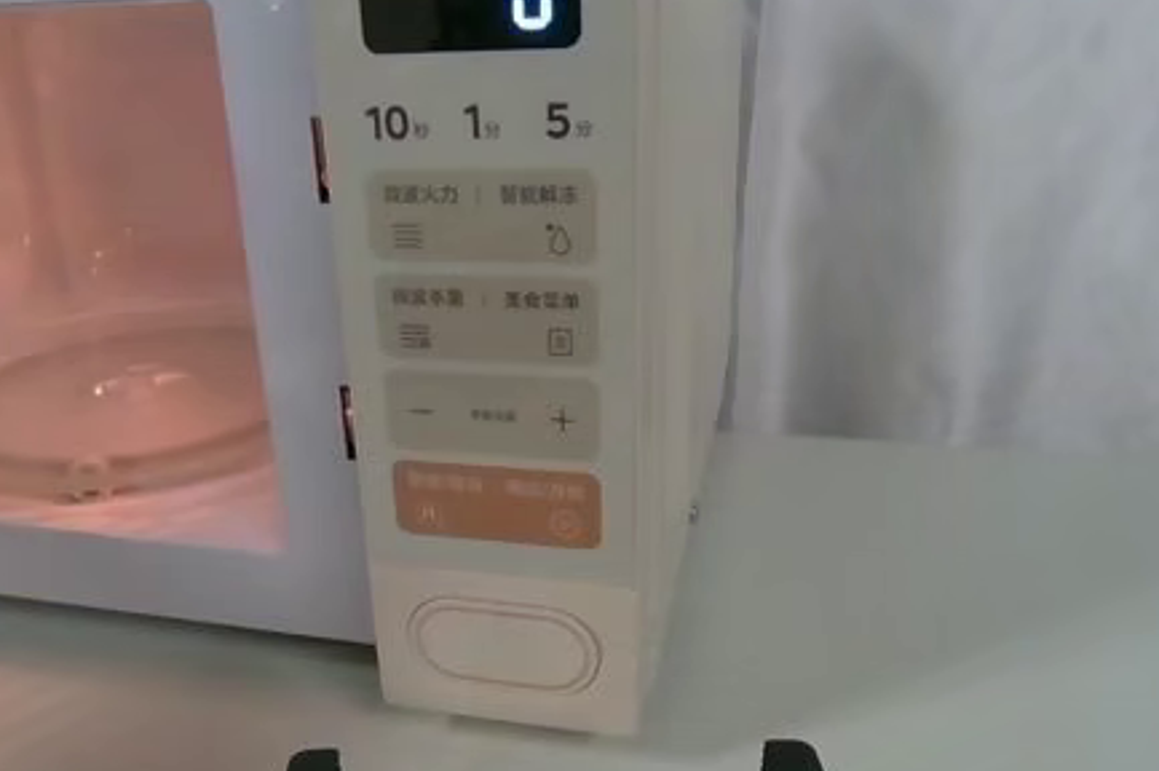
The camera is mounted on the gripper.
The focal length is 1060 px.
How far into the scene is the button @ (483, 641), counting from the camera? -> Roughly 31.1 centimeters.
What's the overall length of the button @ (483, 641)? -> 5.8 centimeters or so.
